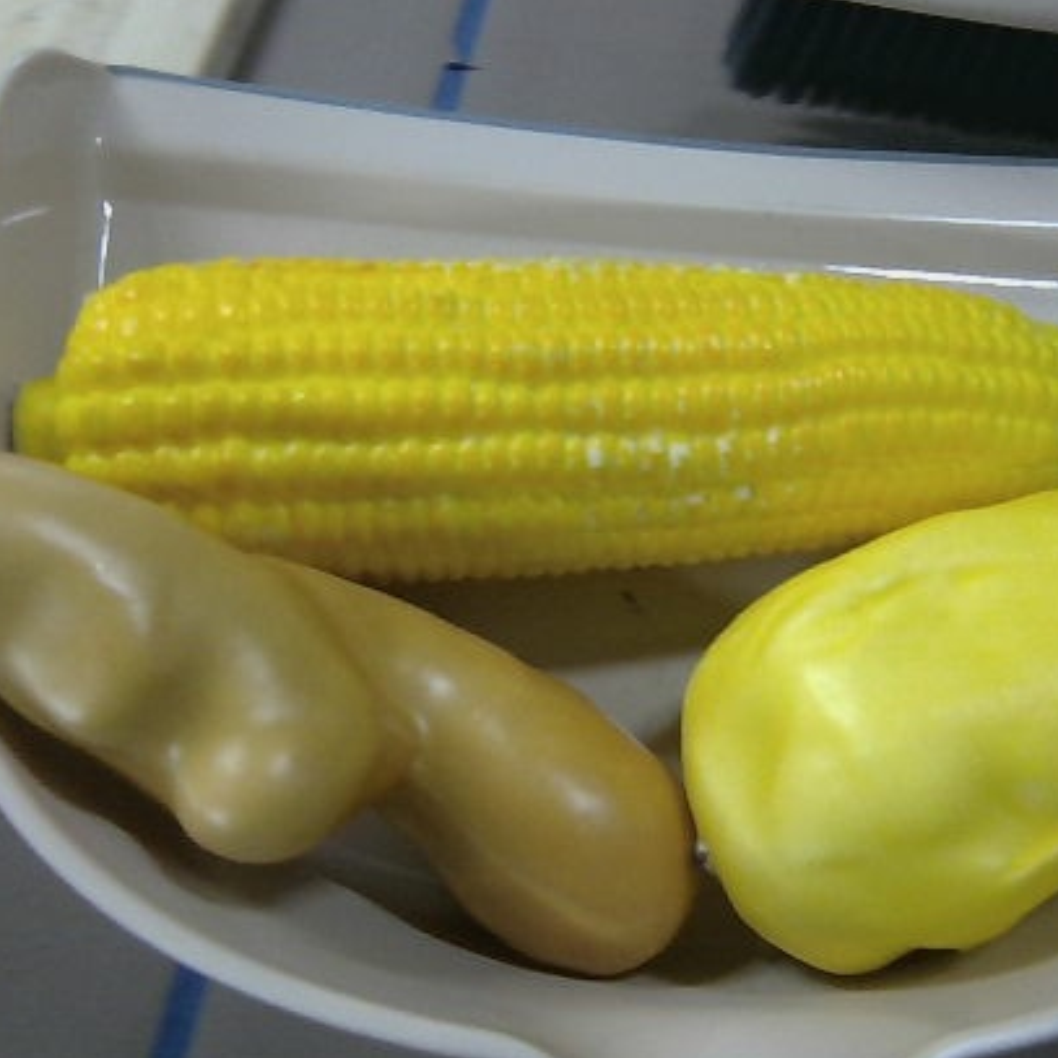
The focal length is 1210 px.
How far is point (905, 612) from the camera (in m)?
0.165
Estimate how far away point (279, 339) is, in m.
0.170
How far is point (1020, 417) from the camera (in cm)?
18.9
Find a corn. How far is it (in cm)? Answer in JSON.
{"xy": [362, 417], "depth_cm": 16.9}
